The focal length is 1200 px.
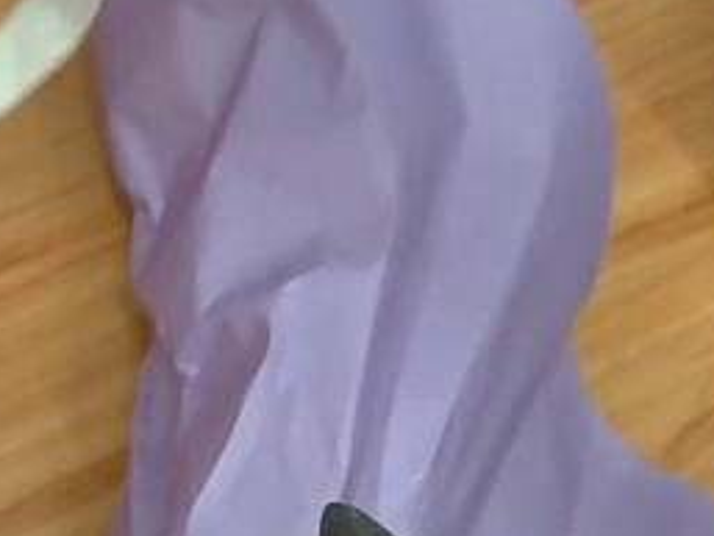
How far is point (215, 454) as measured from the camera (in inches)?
14.57

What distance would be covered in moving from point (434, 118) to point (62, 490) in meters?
0.19

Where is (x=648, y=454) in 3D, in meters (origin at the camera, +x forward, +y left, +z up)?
(0.552, -0.125, -0.083)

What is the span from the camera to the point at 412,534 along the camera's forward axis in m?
0.39

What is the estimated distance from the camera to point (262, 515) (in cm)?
36.2

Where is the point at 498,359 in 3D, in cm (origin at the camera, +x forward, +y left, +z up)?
(43.0, -4.7, -3.2)

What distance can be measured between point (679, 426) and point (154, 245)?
0.847ft

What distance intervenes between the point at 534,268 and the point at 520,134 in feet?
0.16

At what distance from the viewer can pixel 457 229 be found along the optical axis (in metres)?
0.42

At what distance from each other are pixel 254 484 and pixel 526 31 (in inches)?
7.82

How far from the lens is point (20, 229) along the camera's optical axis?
0.49m

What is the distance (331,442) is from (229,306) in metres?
0.06

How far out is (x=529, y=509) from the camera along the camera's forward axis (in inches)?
19.50

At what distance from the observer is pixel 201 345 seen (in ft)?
1.30

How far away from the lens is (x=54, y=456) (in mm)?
451

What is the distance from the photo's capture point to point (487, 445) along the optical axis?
0.43m

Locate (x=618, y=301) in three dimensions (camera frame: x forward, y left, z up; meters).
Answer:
(0.590, -0.117, -0.017)

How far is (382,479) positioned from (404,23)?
0.16 metres
